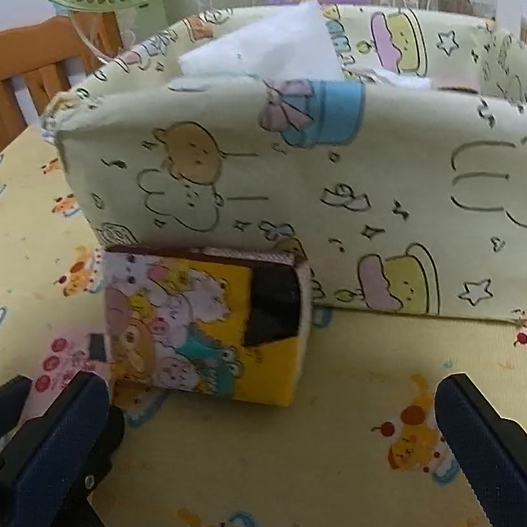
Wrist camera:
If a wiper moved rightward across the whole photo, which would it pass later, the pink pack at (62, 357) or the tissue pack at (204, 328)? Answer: The tissue pack.
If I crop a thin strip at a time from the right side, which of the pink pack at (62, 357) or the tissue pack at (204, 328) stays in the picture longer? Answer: The pink pack.
